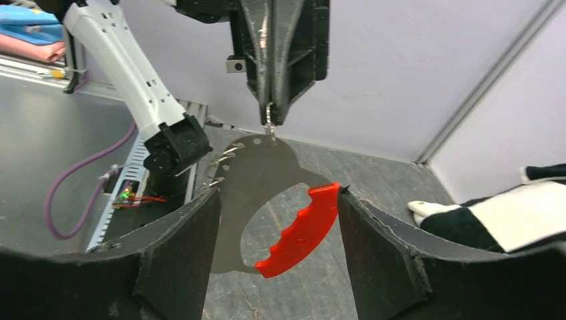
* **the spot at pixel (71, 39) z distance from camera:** 0.598m
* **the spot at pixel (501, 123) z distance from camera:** 0.745m
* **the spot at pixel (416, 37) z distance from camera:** 0.699m
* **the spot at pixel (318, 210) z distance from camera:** 0.171m
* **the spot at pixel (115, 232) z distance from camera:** 0.428m
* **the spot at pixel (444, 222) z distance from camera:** 0.583m
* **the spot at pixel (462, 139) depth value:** 0.848m
